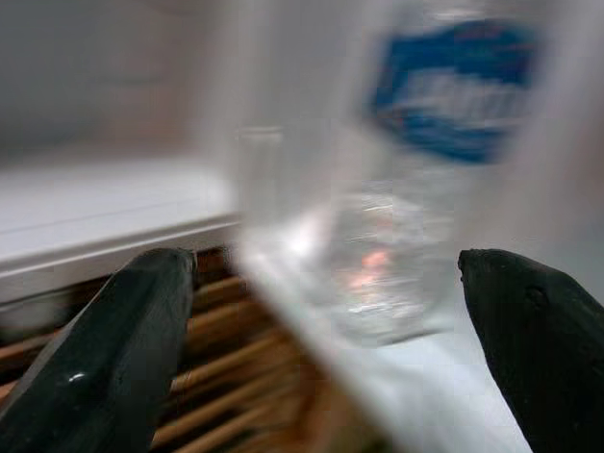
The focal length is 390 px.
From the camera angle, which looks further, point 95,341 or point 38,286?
point 38,286

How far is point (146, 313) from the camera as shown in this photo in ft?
0.223

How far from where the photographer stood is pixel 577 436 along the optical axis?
0.209 ft

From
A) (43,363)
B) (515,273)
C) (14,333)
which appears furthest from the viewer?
(14,333)

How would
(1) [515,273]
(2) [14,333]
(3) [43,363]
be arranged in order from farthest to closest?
(2) [14,333] → (1) [515,273] → (3) [43,363]

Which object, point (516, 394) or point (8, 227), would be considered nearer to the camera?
point (516, 394)

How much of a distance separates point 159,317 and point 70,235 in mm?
253

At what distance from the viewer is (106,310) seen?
0.066 metres

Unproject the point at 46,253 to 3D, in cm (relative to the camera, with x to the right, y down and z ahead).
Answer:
(-17.6, 1.9, 26.6)

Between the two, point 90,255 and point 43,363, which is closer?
point 43,363

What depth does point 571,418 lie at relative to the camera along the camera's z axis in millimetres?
64

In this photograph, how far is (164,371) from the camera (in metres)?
0.079

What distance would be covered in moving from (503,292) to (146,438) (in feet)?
0.251

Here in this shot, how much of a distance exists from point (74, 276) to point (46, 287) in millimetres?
18

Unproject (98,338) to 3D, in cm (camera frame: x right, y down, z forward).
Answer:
(-3.2, 1.7, 6.1)

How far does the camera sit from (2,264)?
25.2 centimetres

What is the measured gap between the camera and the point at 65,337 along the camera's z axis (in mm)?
61

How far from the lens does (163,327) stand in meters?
0.076

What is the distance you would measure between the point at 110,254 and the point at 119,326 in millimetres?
260

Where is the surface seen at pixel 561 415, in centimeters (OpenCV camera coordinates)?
(4.4, 3.2, 6.7)

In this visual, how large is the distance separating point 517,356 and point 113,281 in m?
0.081

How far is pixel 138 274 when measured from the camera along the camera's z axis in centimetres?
7.5

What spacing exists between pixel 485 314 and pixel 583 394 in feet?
0.097
